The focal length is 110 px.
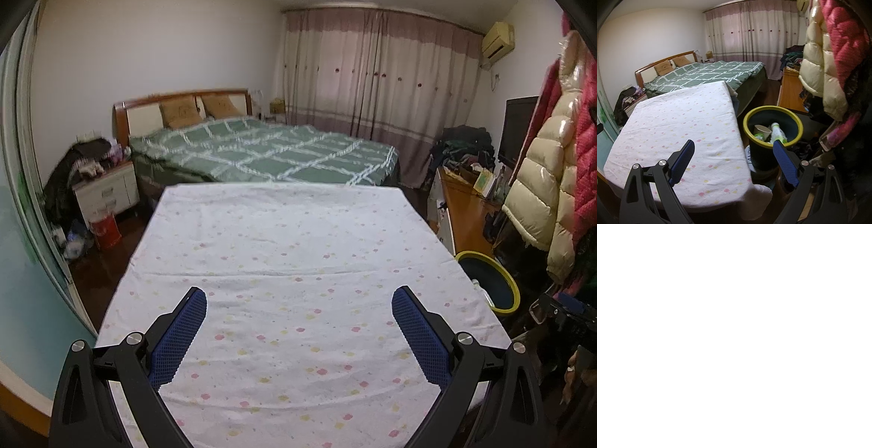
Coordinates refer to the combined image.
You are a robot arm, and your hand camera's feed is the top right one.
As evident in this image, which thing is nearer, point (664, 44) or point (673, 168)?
point (673, 168)

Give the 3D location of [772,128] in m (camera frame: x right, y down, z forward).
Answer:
(0.181, 0.073, 0.456)

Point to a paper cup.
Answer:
(762, 132)

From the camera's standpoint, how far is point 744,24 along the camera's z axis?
225.8 cm

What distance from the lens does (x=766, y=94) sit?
7.212ft

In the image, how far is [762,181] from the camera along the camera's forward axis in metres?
0.484

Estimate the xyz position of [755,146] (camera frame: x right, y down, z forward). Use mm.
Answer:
(79, 119, 358)

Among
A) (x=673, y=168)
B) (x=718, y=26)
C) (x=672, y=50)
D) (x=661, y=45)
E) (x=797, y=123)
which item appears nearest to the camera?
(x=673, y=168)

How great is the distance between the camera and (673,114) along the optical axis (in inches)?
15.63

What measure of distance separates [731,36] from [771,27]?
1.229 metres

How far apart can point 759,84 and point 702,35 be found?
2.861m

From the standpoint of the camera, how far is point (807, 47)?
0.323 meters

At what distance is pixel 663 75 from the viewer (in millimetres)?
1858

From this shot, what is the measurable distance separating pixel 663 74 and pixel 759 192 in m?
2.607

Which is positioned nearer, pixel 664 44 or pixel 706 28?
pixel 664 44

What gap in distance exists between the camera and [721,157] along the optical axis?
0.230 m

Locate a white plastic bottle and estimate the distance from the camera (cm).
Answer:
[778, 133], 41.5 cm

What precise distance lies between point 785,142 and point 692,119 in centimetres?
36.1

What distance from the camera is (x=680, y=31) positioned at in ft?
6.931
